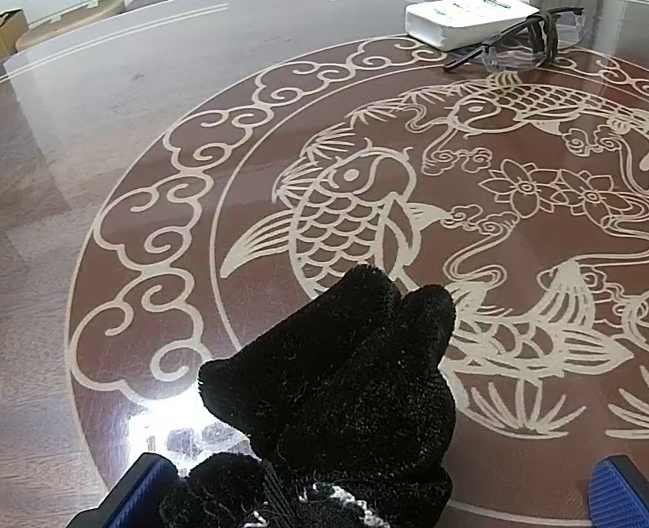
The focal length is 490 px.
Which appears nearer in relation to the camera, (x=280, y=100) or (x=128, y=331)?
(x=128, y=331)

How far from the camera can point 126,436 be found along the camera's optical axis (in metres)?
0.122

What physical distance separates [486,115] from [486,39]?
8.4 centimetres

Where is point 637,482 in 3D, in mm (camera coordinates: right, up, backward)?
(66, -45, -80)

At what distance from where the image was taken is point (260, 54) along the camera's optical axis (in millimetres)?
275

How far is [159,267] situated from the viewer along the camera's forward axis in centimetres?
16.3

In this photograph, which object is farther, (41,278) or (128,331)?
(41,278)

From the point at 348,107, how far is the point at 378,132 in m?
0.027

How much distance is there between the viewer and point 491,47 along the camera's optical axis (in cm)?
25.7

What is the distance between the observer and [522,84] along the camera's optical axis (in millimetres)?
230

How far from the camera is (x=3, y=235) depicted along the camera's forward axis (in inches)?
7.49

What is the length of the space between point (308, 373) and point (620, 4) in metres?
0.463

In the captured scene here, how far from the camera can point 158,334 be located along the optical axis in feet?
0.473

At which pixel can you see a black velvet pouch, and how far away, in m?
(312, 445), 0.089 m

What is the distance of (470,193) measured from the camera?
17.3 cm

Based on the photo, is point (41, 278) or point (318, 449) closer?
point (318, 449)

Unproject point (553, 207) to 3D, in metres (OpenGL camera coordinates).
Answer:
(0.083, 0.022, -0.165)

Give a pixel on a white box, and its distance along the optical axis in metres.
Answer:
(464,14), 0.258 metres

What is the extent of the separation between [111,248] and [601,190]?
190 millimetres
